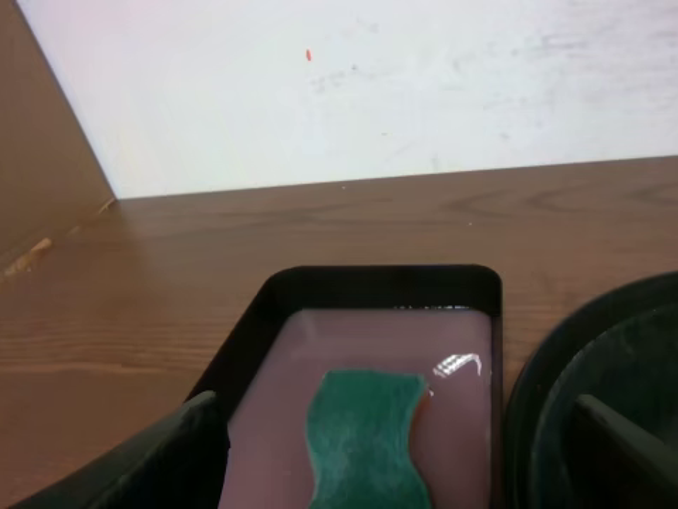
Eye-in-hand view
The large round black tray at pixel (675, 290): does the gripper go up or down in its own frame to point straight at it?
down
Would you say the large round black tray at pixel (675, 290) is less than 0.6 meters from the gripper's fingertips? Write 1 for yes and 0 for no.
1
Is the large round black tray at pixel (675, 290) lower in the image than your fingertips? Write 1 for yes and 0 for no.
0
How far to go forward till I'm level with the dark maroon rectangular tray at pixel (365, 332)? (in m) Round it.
about 0.23 meters
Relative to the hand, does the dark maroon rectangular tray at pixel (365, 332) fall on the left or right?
left
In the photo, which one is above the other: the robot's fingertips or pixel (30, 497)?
the robot's fingertips
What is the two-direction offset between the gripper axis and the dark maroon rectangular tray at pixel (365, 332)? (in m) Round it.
0.02 meters to the left, 0.14 meters down
